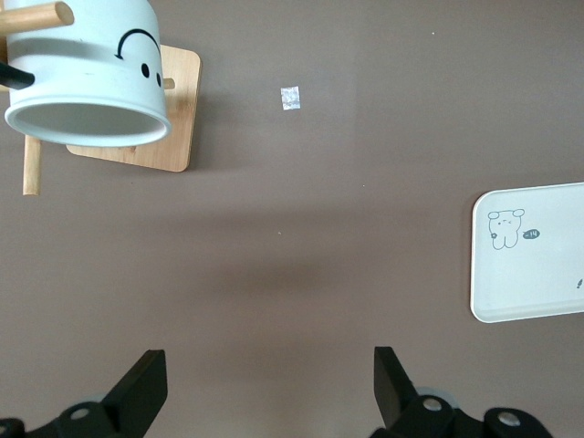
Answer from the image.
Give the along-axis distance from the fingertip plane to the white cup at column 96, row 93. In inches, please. 1.8
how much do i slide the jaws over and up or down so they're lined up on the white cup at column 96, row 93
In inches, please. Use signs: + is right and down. -4.0, -5.2
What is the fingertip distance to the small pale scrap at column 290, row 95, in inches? 15.8
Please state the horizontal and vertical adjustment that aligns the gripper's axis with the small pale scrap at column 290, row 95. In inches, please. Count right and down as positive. 0.2, -8.2
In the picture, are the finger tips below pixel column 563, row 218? yes
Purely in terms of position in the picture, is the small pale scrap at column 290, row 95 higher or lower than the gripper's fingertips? higher
